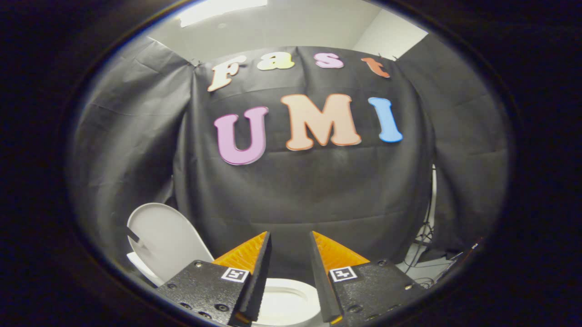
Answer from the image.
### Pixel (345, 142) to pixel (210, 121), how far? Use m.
0.710 metres.

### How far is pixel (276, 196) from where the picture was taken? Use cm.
60.9 centimetres.

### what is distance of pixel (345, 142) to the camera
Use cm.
63.4 centimetres.

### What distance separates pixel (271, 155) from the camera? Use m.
0.633 metres.

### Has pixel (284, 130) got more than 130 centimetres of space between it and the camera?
No.

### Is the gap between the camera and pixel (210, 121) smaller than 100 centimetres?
Yes.

